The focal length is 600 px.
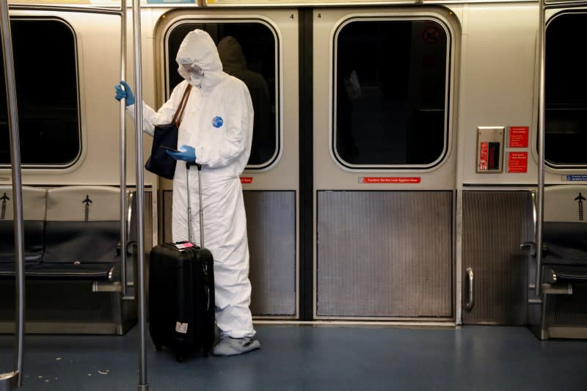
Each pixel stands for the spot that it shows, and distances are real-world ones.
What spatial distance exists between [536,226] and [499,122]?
86 cm

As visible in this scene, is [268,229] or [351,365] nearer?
[351,365]

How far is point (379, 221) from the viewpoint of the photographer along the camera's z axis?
193 inches

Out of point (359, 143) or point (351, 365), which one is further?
point (359, 143)

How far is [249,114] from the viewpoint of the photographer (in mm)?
4191

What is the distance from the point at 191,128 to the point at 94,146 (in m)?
1.20

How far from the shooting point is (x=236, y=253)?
4168mm

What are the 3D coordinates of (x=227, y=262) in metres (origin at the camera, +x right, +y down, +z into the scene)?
(-0.45, 0.46, 4.14)

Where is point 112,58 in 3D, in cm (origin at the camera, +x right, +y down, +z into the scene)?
(-145, -110, 484)

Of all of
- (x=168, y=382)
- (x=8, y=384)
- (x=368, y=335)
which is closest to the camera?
(x=8, y=384)

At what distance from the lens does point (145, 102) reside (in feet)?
15.8

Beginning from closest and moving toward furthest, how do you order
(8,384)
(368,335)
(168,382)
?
(8,384) < (168,382) < (368,335)

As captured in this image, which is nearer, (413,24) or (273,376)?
(273,376)

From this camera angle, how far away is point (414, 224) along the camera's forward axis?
16.0 ft

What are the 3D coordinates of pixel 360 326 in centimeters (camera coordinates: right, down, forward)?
(54, 105, 484)

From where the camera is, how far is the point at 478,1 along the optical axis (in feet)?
14.9

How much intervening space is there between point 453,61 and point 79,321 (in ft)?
11.7

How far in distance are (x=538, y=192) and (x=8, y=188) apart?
158 inches

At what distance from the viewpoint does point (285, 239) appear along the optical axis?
194 inches

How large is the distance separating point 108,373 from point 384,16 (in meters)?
3.29

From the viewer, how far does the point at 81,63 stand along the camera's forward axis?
4.84m

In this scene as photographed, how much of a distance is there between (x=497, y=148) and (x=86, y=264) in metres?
3.30

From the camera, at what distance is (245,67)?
15.8 feet
